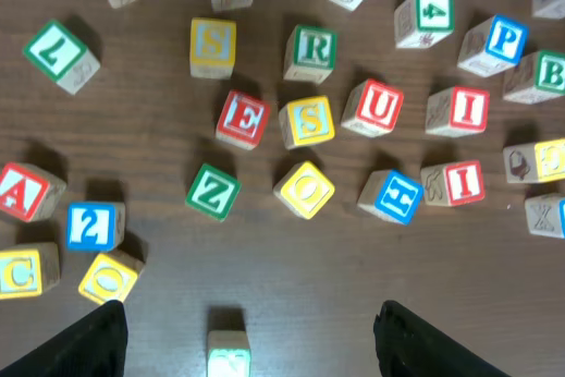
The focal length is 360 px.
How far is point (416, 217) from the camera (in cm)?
29.0
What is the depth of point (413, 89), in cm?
28.7
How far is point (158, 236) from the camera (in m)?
0.27
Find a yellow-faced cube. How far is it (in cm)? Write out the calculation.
Location: (109, 281)
Edges: (97, 302), (124, 253)
Apparent size = sqrt((124 - 97)**2 + (302 - 253)**2) = 56 px
Physical size ~ 3.5 cm
Depth = focal length * physical size / apparent size = 360 * 3.5 / 56 = 22.5 cm
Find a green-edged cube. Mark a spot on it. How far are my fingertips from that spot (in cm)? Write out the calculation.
Where the fingertips would meet: at (245, 321), depth ~ 9.5 cm
Green-edged cube: at (216, 186), depth ~ 23.9 cm
Ahead = object depth - fingertip depth = 23.9 - 9.5 = 14.4 cm
Right of the fingertips ~ -2.1 cm
Down from the fingertips ~ -4.0 cm
Distance = sqrt(ahead**2 + right**2 + down**2) = sqrt(14.4**2 + (-2.1)**2 + (-4.0)**2) = 15.1 cm
